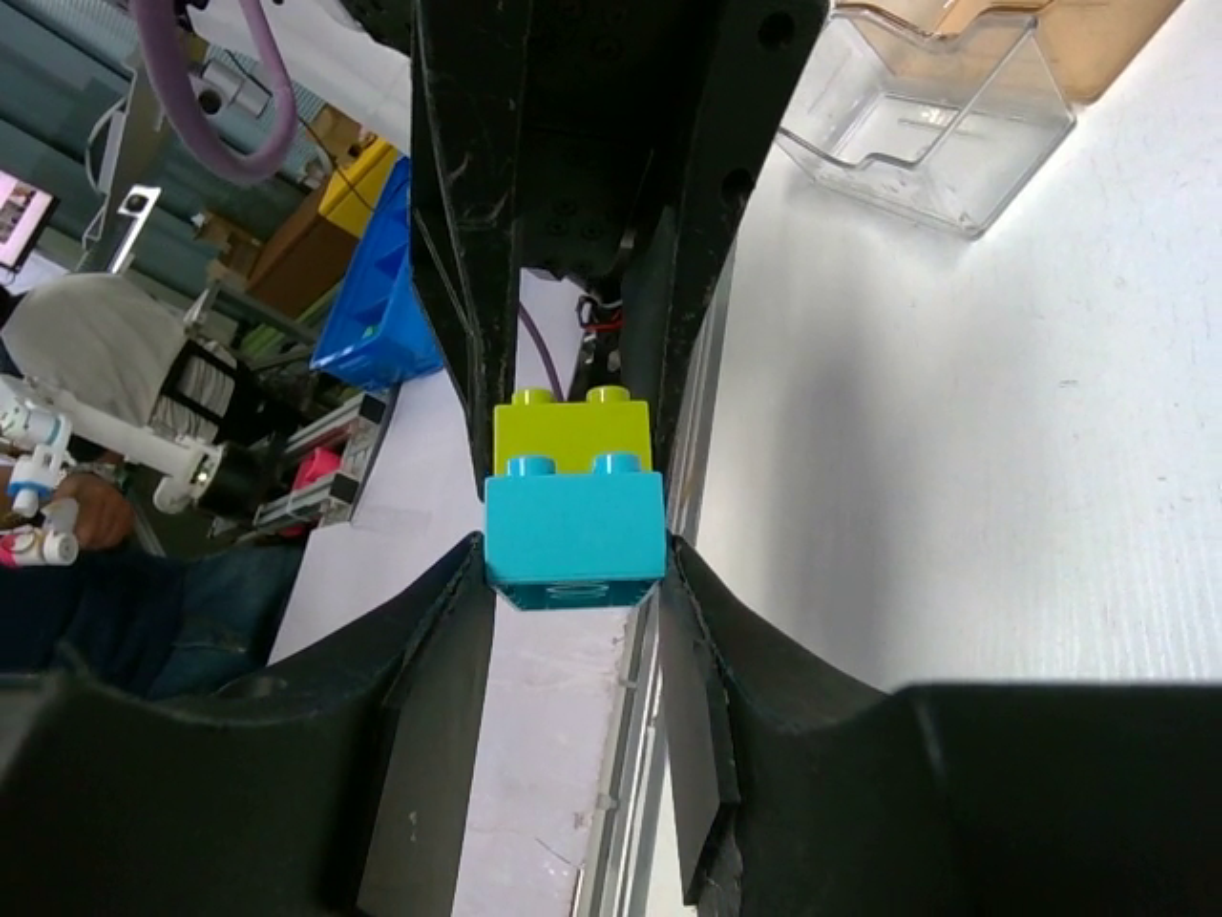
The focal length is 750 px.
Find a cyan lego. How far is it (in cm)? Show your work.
Position in the image: (575, 539)
Endpoints: (485, 533), (664, 529)
Apparent size = √((664 − 485)² + (533 − 529)²) = 179 px
Actual size ≈ 3.1 cm
Depth = focal length × actual size ÷ apparent size = 750 × 3.1 ÷ 179 = 13.0 cm
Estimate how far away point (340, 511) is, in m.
0.88
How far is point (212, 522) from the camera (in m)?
1.10
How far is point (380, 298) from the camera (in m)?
0.99
